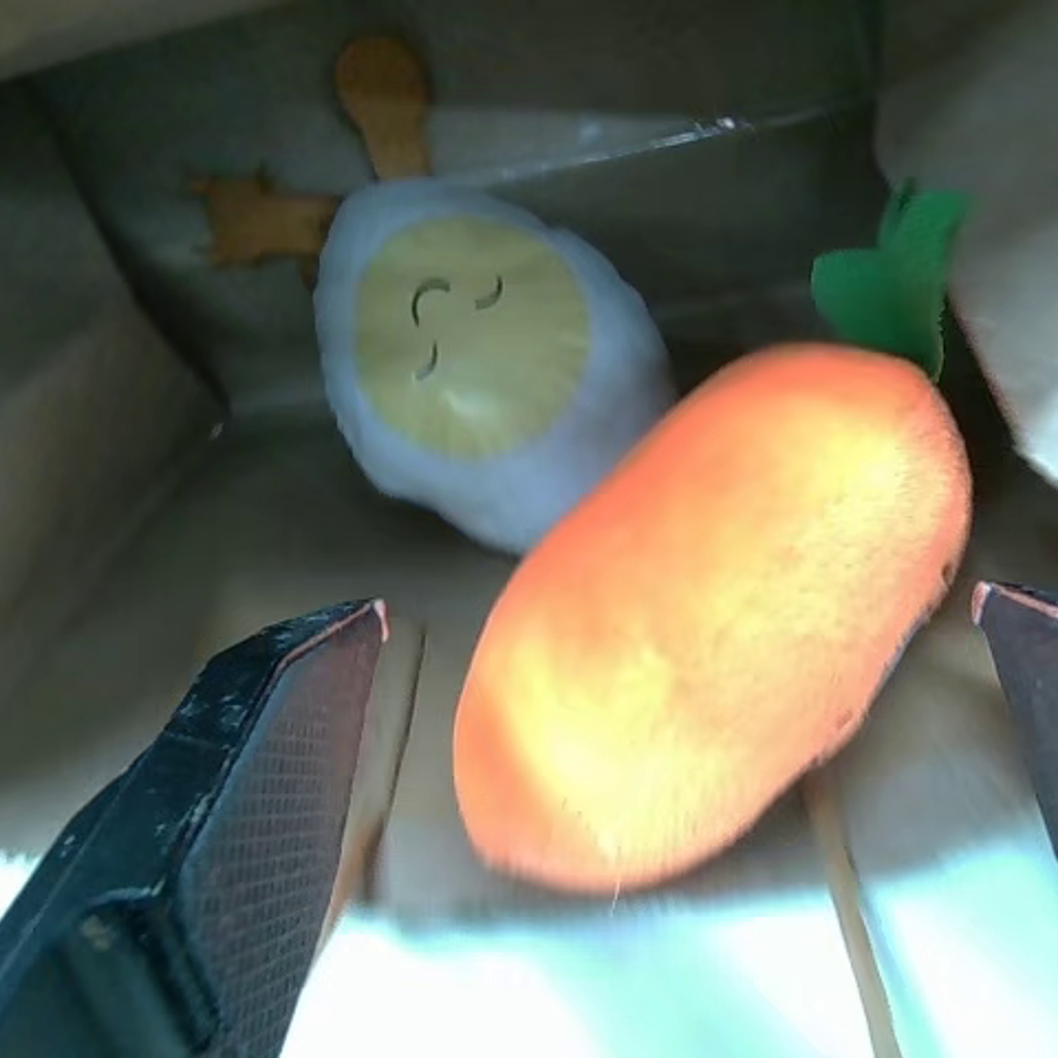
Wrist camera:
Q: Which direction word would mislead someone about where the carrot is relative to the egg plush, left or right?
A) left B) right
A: A
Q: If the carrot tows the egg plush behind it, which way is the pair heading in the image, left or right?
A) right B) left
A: A
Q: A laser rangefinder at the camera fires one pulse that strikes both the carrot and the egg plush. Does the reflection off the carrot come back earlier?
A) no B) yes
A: B
